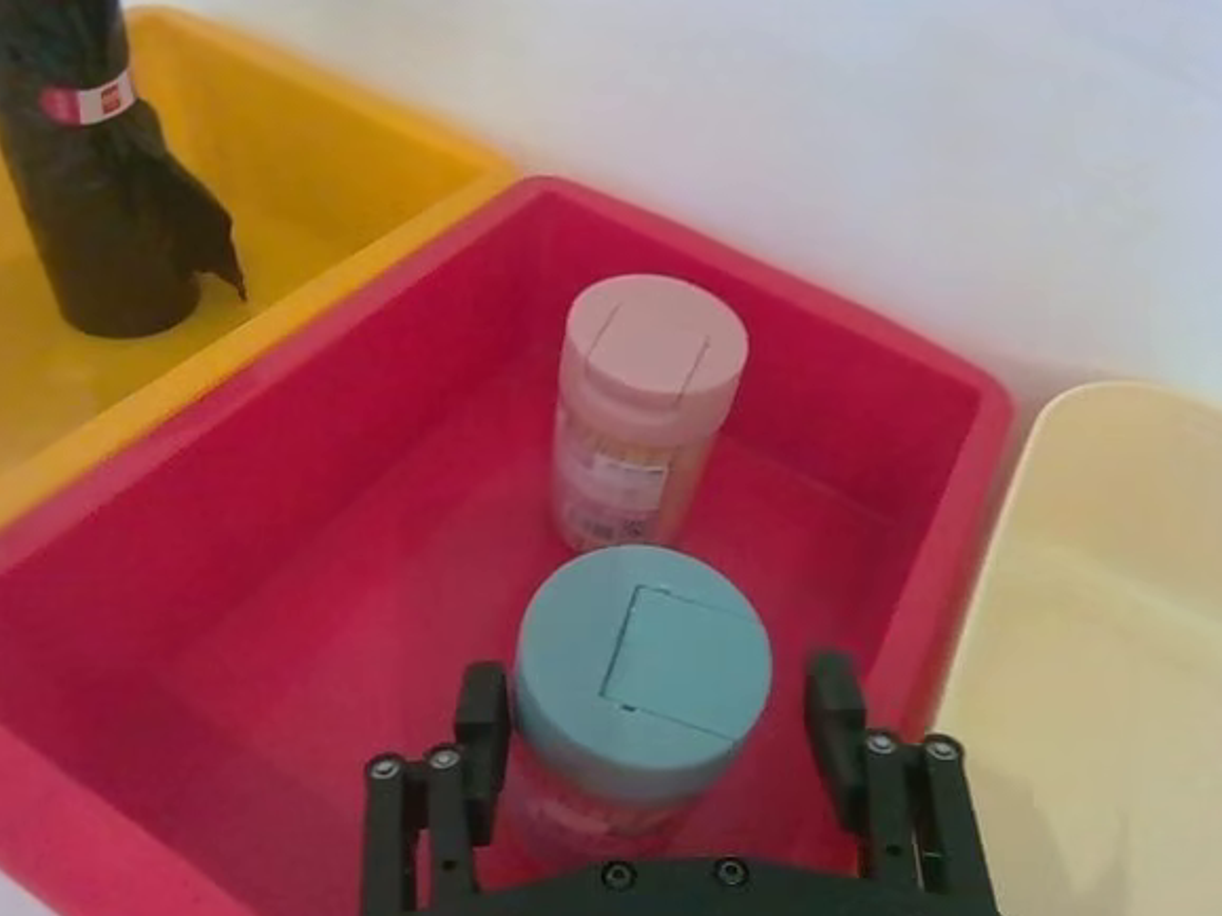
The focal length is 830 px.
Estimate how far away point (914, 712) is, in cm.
17.7
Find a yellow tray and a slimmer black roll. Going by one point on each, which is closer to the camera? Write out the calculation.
Yellow tray: at (336, 180), depth ≈ 33.1 cm
Slimmer black roll: at (125, 226), depth ≈ 27.0 cm
Compare the depths: 27.0 < 33.1
Answer: slimmer black roll
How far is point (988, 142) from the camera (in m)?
0.243
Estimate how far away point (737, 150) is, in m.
0.284
